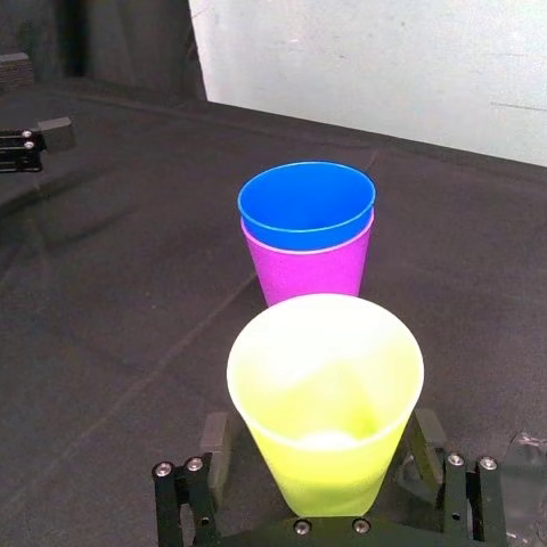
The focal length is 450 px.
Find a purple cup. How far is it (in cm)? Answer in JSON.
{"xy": [288, 274], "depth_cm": 20.4}
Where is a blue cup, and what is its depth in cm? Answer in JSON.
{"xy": [305, 205], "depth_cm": 24.3}
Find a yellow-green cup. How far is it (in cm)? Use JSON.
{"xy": [326, 367], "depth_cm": 18.1}
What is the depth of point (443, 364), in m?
0.244
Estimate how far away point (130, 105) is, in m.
0.596
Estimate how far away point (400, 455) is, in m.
0.205
